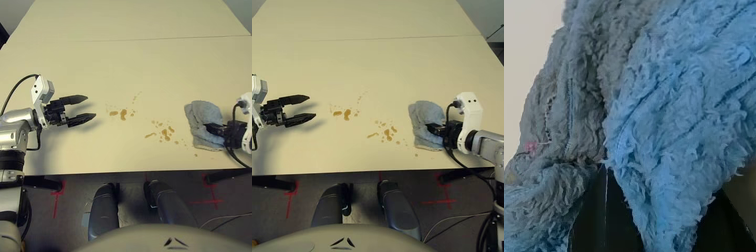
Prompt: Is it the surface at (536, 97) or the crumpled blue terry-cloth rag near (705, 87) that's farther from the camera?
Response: the surface at (536, 97)

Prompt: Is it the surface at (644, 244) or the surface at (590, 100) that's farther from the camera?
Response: the surface at (590, 100)

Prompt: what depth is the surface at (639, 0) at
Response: 104 mm

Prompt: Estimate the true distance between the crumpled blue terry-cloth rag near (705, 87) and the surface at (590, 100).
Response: 34 mm

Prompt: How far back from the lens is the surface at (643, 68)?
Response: 92 mm

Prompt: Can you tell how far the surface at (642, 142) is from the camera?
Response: 88 mm

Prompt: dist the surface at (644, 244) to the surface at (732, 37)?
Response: 48 mm

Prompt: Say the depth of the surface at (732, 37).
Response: 86 mm

